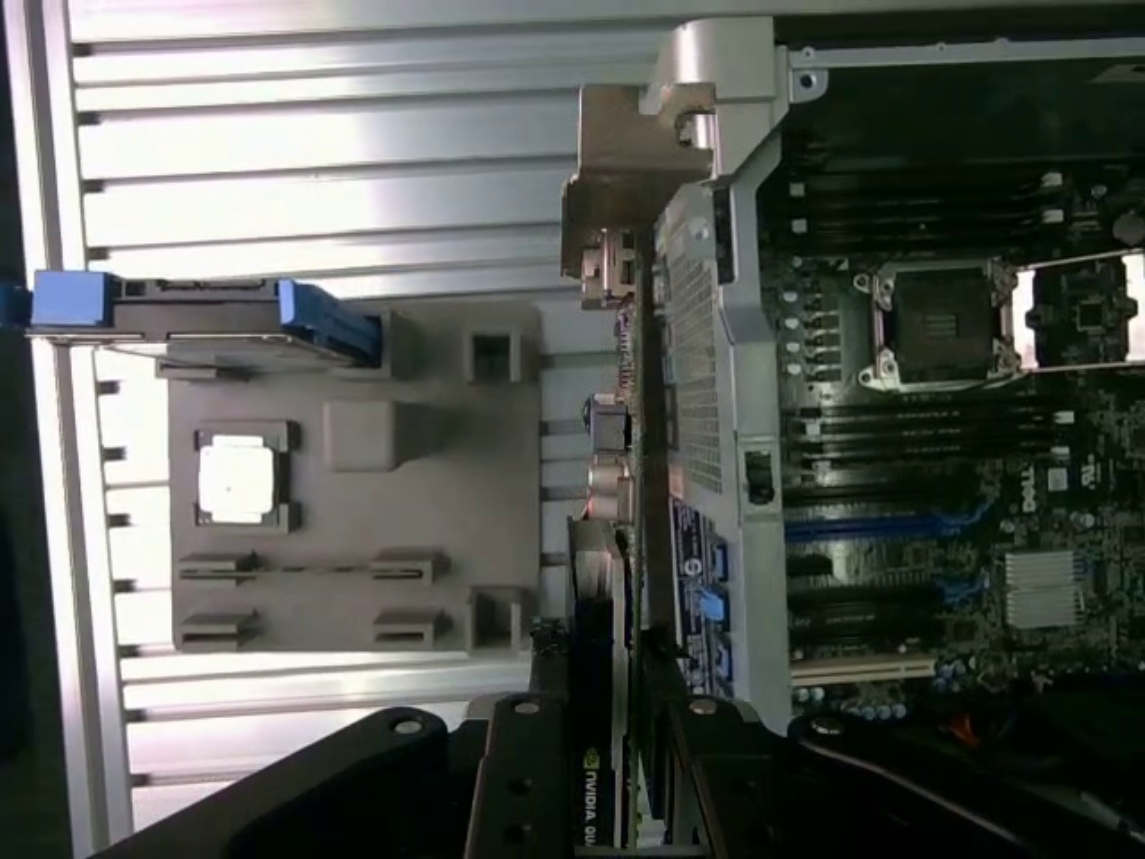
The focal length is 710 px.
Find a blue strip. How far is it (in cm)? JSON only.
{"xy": [68, 299], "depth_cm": 26.0}
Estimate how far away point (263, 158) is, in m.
0.42
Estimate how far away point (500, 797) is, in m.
0.08
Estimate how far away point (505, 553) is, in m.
0.42
